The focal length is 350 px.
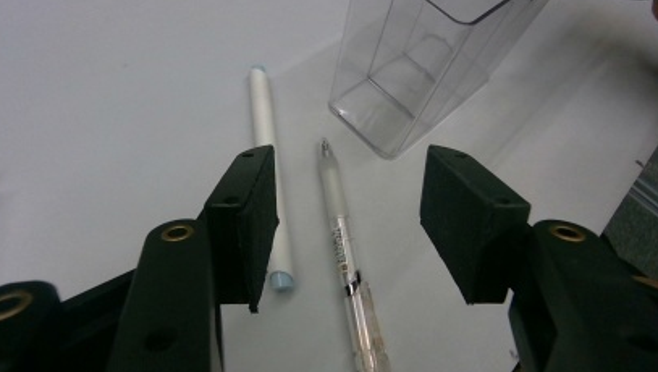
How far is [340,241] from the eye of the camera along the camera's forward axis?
187 mm

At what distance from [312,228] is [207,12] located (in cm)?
19.2

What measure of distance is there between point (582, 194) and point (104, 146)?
0.305 m

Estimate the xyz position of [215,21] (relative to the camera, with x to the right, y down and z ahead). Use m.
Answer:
(-0.085, -0.124, 0.264)

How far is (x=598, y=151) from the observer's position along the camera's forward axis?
10.10 inches

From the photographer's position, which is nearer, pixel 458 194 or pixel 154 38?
pixel 458 194

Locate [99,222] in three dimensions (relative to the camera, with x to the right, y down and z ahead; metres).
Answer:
(-0.121, 0.019, 0.183)

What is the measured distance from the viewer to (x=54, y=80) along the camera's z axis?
220mm

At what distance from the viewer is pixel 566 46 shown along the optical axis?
0.310 m

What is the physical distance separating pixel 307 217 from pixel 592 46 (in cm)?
30.8

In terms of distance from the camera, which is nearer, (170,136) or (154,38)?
(170,136)

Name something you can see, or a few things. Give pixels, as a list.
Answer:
- clear holder (422,68)
- clear pen (343,251)

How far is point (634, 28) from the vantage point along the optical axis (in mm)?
338

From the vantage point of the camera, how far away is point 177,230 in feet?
0.240

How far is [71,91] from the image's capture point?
21.8 cm

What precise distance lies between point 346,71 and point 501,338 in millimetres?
170

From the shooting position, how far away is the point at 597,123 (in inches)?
10.63

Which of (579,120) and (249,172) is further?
(579,120)
